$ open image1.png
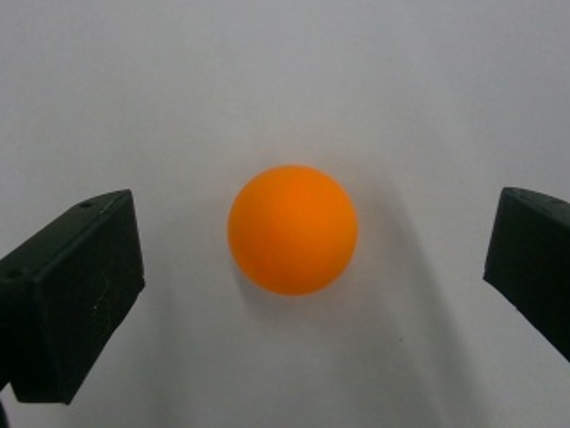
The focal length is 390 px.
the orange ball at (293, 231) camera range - 10.6 centimetres
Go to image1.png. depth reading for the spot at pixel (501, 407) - 12.9 centimetres
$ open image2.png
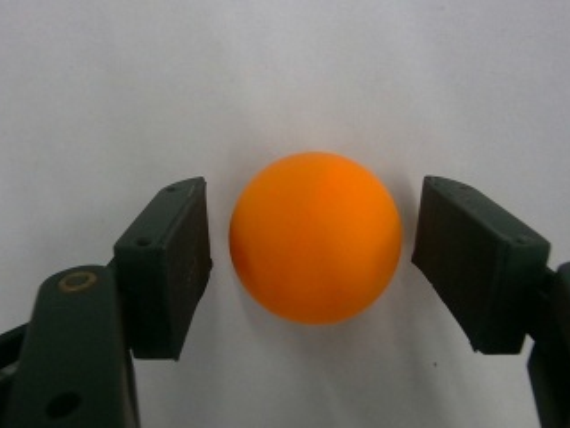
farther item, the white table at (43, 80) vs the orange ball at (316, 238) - the white table
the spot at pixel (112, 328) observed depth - 5.6 centimetres
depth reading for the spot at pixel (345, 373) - 11.2 centimetres
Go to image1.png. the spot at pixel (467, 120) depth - 14.1 centimetres
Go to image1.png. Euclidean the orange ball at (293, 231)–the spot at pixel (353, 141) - 5.4 centimetres
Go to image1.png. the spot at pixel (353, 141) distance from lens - 14.3 centimetres
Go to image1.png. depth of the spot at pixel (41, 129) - 15.2 centimetres
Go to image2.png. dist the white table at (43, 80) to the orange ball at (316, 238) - 9.6 centimetres
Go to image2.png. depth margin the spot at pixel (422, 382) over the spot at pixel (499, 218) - 4.0 centimetres
